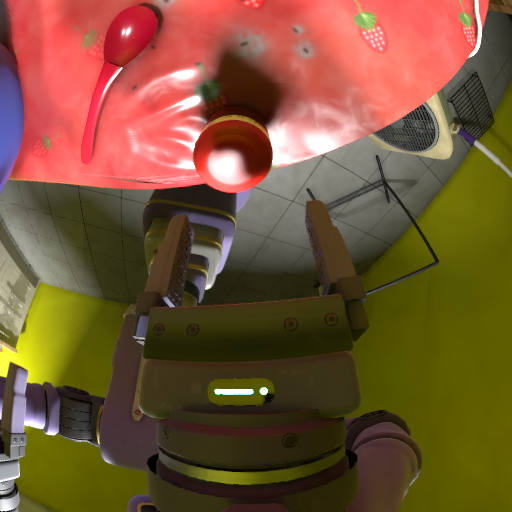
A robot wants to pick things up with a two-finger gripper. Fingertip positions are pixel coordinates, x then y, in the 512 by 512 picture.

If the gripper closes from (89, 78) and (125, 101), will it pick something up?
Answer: Yes

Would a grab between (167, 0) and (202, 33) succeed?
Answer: No

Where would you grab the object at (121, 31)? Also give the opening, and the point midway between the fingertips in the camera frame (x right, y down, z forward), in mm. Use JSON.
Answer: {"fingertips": [[91, 85], [118, 101]], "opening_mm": 37, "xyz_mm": [-140, -151, 130]}

